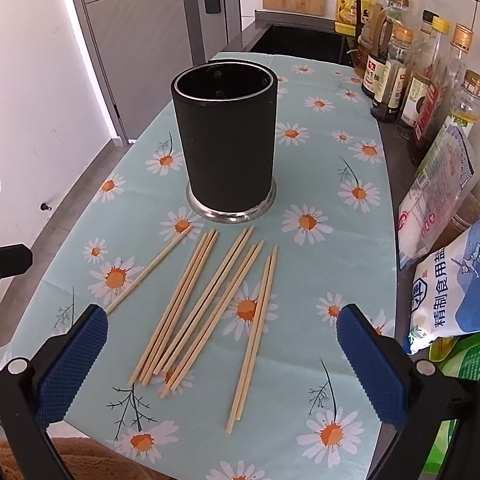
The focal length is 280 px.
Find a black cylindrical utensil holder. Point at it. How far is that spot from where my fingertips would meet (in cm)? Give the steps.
Where the fingertips would meet: pixel (222, 308), depth ≈ 12.9 cm
Black cylindrical utensil holder: pixel (223, 101), depth ≈ 22.5 cm
Forward = object depth - fingertip depth = 22.5 - 12.9 = 9.6 cm
Right of the fingertips ≈ 0.2 cm
Down from the fingertips ≈ -14.6 cm
Straight-line distance = sqrt(forward^2 + right^2 + down^2) = sqrt(9.6^2 + 0.2^2 + (-14.6)^2) = 17.5 cm
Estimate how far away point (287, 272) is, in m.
0.30
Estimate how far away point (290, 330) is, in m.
0.27
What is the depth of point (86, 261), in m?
0.33
